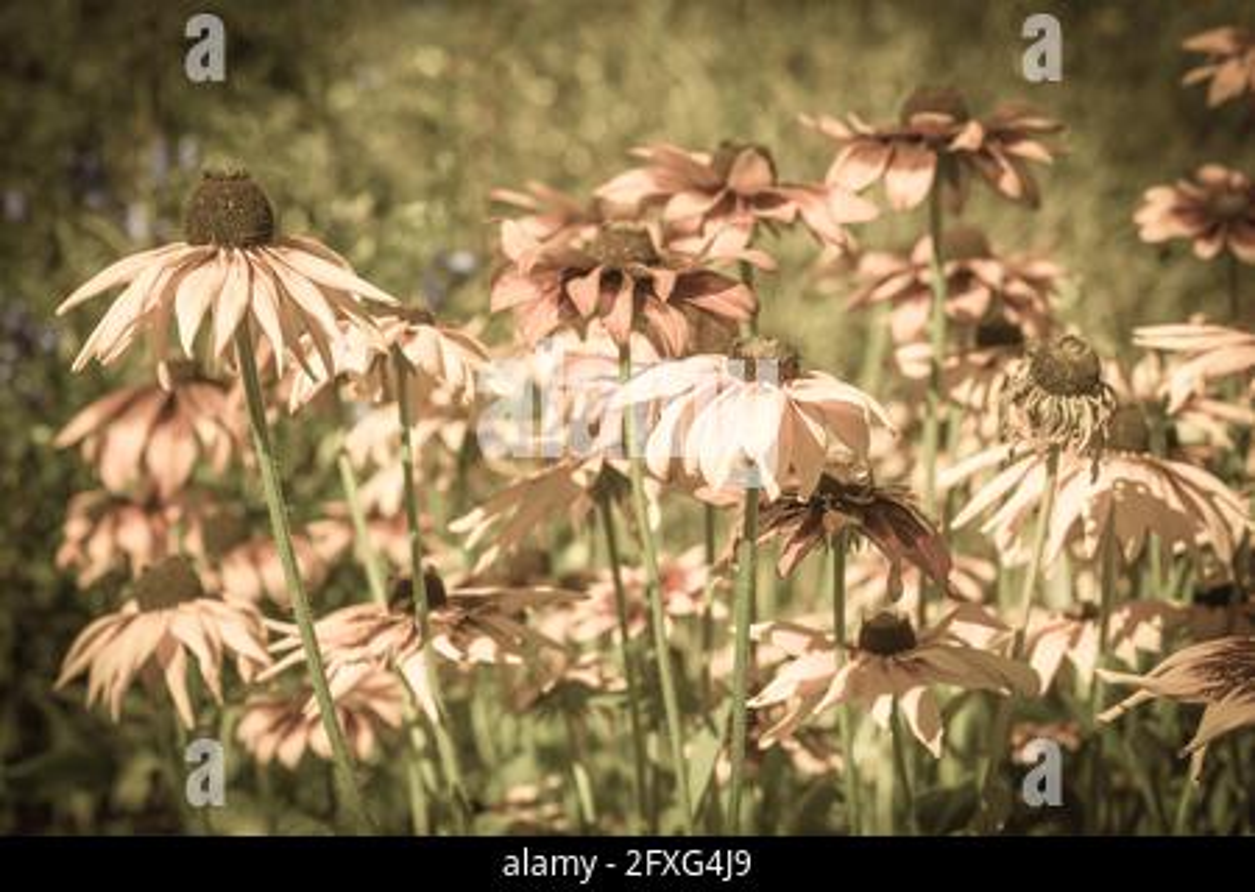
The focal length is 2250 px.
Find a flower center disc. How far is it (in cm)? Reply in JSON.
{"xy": [230, 213], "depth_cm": 53.6}
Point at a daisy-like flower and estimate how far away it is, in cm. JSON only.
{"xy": [227, 282], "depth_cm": 52.3}
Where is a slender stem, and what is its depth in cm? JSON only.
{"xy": [297, 578], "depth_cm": 53.9}
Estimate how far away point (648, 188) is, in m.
0.63
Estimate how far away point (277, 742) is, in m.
0.67
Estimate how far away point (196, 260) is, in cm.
53.4
